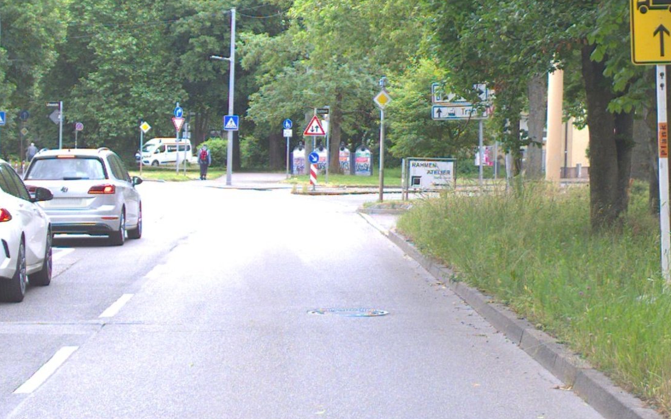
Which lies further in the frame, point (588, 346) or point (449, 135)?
point (449, 135)

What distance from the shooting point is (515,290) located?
1975cm

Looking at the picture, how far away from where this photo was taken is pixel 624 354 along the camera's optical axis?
43.3 ft

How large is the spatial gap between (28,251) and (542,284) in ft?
16.3

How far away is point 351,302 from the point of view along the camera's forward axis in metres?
21.5

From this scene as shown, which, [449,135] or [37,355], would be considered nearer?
[37,355]

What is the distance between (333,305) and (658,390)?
9246 mm

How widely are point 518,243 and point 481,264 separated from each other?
1.03 metres

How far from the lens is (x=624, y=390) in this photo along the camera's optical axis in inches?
494

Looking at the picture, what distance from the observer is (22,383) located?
542 inches

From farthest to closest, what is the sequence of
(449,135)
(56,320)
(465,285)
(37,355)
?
(449,135) → (465,285) → (56,320) → (37,355)

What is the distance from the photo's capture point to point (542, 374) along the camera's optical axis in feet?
48.1

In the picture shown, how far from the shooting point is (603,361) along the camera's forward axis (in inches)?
551

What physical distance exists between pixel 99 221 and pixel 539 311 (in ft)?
52.2

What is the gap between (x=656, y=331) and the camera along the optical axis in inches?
475

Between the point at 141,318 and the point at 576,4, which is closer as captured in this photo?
the point at 141,318

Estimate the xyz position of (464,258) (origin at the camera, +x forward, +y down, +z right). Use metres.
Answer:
(25.80, 0.60, 1.59)

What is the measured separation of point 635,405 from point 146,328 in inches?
285

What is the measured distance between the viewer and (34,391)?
43.5 feet

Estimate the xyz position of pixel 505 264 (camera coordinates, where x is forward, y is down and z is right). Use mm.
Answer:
(22110, 573, 1799)

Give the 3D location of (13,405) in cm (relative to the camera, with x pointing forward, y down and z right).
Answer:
(1269, 118, -196)

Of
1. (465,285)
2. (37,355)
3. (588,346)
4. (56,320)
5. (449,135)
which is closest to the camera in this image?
(588,346)

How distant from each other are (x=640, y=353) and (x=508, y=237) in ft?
37.1
